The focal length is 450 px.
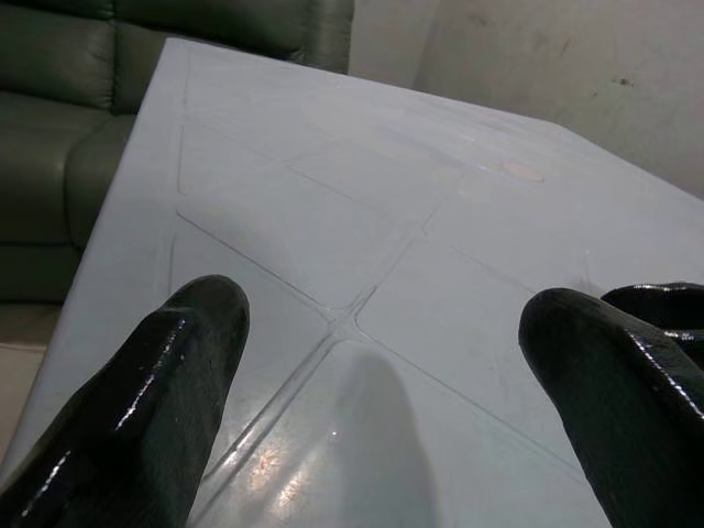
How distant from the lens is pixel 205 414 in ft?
0.25

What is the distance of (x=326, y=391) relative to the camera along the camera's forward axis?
0.15m

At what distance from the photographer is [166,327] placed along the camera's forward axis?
0.07 meters

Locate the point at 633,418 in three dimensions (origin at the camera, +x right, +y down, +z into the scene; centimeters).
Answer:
(4.1, 2.4, 6.7)

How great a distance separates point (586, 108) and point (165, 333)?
1.16 metres

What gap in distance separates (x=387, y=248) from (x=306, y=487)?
0.15 m

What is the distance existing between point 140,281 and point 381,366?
99 millimetres

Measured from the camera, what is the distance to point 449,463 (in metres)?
0.14

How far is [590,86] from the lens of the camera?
1016mm

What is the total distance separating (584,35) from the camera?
1037 millimetres

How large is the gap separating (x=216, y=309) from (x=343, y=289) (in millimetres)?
121

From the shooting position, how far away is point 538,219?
1.191 feet

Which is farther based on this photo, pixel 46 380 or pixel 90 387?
pixel 46 380

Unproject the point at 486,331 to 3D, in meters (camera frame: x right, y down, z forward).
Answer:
(0.058, 0.031, 0.204)

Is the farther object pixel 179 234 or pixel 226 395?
pixel 179 234

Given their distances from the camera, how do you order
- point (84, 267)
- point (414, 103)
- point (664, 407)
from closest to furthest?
point (664, 407) → point (84, 267) → point (414, 103)

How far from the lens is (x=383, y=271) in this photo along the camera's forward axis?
228mm

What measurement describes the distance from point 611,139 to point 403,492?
1.05 meters

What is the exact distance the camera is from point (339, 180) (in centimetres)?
32.3

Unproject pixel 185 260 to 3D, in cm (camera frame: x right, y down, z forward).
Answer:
(-7.5, -0.1, 19.2)

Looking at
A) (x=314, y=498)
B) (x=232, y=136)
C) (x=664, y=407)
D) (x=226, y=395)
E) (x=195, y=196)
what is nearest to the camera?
(x=664, y=407)

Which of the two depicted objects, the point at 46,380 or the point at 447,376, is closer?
the point at 46,380

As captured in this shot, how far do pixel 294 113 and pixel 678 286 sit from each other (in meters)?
0.37
